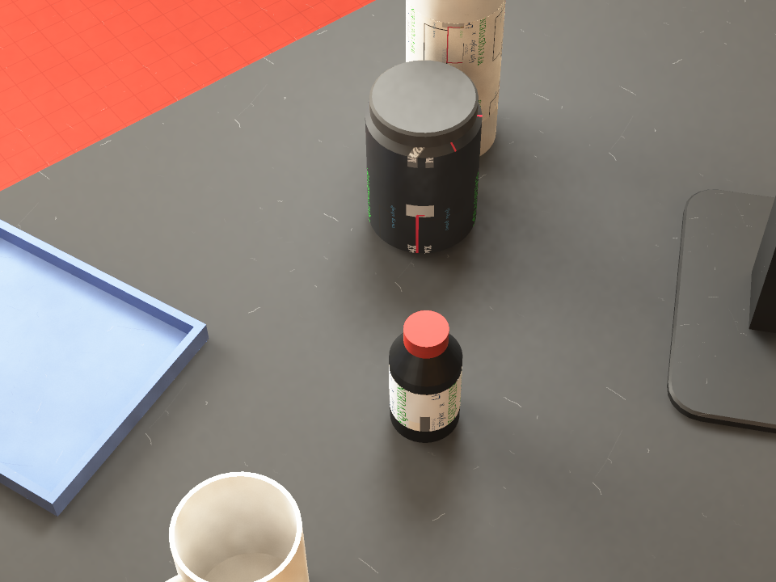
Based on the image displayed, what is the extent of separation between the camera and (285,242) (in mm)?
1086

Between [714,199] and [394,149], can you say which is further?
[714,199]

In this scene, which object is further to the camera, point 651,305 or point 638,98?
point 638,98

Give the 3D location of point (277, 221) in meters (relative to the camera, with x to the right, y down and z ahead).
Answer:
(-0.088, -0.056, 1.100)

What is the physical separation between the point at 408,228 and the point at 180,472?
9.97 inches

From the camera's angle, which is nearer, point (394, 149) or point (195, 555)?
point (195, 555)

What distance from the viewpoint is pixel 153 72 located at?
7.247 ft

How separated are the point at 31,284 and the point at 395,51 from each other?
0.39m

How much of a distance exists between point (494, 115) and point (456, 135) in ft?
0.49

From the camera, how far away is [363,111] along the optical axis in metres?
1.18

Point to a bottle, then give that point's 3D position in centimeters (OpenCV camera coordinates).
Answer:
[425,378], at (2.5, 5.8, 91.3)

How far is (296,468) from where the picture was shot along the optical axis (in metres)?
0.96

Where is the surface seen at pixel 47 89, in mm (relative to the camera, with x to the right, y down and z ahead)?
(-541, -320, 2187)

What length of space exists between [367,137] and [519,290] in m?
0.17

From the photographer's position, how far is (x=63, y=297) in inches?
41.37

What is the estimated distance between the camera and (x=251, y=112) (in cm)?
117.6

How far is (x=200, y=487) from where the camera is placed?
0.83 meters

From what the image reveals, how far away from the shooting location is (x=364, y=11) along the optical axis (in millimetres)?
1255
